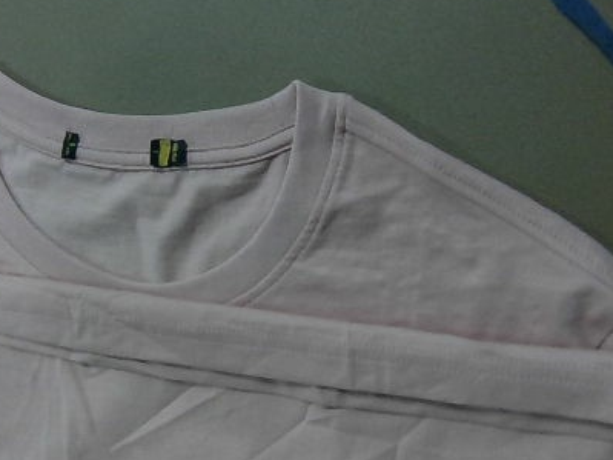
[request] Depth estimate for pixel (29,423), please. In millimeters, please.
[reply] 338 millimeters
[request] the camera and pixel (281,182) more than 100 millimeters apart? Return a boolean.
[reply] true
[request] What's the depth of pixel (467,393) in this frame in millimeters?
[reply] 286 millimeters
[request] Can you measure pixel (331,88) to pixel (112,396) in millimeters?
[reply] 172 millimeters
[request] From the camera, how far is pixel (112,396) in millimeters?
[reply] 326 millimeters
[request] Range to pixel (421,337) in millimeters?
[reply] 290 millimeters
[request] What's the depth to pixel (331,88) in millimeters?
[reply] 294 millimeters
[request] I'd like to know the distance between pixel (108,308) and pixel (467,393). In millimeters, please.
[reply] 164 millimeters
